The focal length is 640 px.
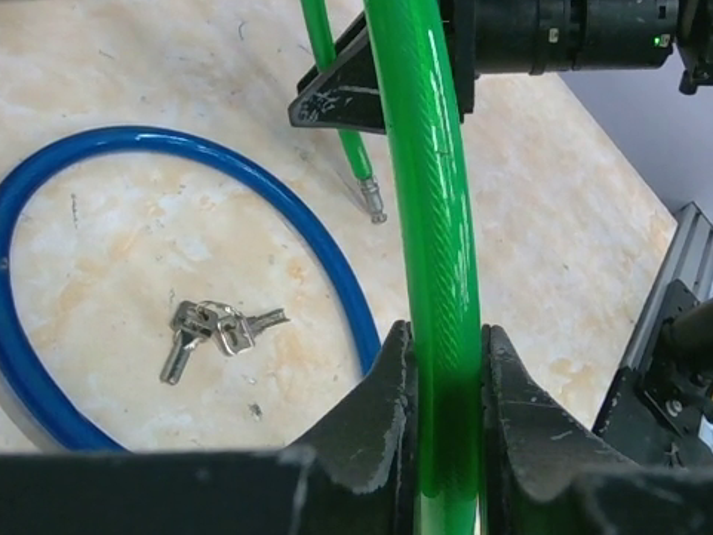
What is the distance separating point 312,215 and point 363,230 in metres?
0.04

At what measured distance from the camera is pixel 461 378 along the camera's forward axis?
0.12 meters

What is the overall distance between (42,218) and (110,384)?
0.260 ft

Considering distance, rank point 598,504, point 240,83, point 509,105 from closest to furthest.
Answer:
point 598,504 < point 240,83 < point 509,105

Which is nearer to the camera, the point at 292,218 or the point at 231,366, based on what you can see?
the point at 231,366

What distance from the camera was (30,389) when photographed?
0.25 metres

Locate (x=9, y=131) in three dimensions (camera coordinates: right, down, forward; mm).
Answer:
(-153, -61, 309)

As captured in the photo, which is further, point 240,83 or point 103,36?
point 240,83

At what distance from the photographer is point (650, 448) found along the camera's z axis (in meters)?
0.45

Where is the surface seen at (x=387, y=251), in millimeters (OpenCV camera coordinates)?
(21, -10, 408)

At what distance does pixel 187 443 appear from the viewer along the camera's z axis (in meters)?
0.28

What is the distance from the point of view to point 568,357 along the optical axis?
1.504 feet

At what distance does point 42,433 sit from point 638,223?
0.59m

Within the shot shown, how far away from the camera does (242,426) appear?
29.6cm

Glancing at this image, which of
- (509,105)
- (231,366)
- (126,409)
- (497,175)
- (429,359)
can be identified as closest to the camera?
(429,359)

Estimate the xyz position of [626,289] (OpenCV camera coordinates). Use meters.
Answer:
(0.249, 0.021, 0.562)

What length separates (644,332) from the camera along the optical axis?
53.0cm

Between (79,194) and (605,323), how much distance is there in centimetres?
39.5

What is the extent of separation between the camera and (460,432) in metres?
0.12

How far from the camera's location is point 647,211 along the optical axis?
0.68 m

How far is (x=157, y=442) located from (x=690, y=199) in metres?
0.73

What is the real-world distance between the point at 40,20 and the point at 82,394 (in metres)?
0.20

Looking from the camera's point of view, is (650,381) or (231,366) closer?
(231,366)
